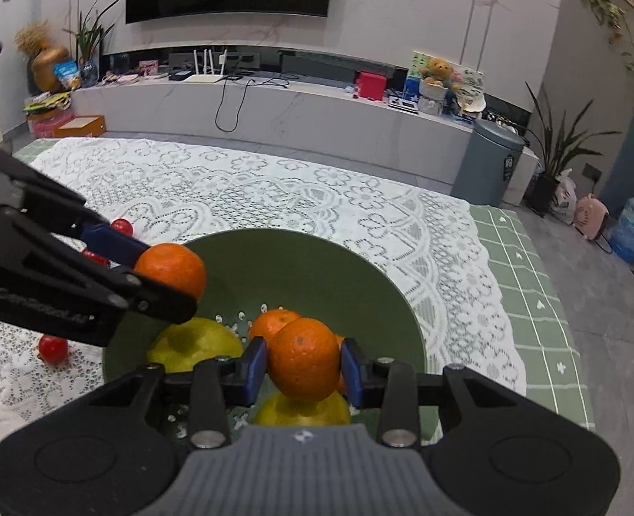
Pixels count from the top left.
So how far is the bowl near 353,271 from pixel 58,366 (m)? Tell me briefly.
Straight-line distance, the bowl near 353,271 to pixel 58,366: 0.274 meters.

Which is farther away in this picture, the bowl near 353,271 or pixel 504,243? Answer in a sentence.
Comparing how far the bowl near 353,271 and pixel 504,243 are from the camera, the farther is pixel 504,243.

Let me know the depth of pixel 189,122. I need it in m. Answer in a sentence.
By my estimate, pixel 189,122 is 1.565 meters from the camera.

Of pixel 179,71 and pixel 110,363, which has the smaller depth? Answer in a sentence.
Of pixel 179,71 and pixel 110,363, the camera is closer to pixel 110,363.

